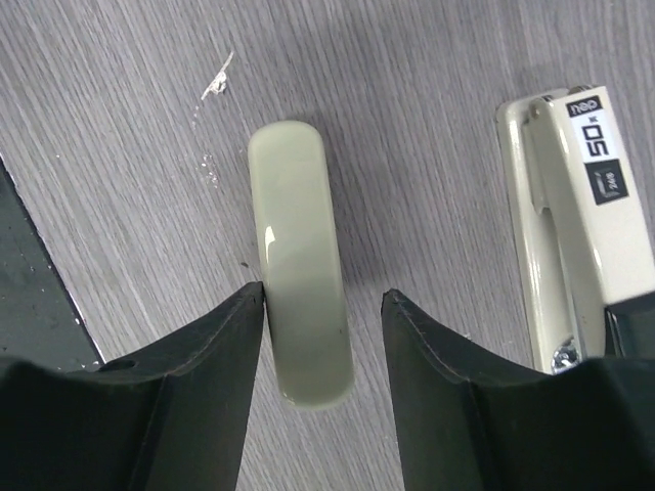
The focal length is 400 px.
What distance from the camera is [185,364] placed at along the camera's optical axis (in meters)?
0.074

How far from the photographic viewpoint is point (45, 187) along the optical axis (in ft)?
0.575

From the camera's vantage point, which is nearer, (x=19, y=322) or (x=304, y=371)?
(x=304, y=371)

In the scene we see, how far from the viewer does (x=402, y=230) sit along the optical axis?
0.189 m

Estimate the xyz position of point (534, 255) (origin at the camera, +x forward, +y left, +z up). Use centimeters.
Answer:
(18.9, -9.8, -0.5)

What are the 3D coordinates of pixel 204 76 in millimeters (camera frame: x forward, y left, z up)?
(169, 53, 72)

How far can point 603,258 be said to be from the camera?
148 millimetres

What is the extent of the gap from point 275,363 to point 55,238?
121 millimetres

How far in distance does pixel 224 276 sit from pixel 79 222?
6.9 cm

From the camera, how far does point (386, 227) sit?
0.188 meters

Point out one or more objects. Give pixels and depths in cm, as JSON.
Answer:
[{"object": "pale grey-green rounded bar", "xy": [302, 256], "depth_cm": 13.8}, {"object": "stapler", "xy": [573, 220], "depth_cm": 15.4}]

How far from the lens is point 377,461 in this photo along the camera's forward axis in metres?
0.217

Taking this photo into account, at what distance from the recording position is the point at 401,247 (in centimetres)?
19.1

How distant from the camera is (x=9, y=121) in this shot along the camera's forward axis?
16.8 centimetres

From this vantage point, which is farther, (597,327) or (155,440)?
(597,327)

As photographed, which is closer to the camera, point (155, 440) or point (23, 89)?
point (155, 440)

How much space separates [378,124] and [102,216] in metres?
0.130

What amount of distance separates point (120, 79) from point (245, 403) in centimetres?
14.2
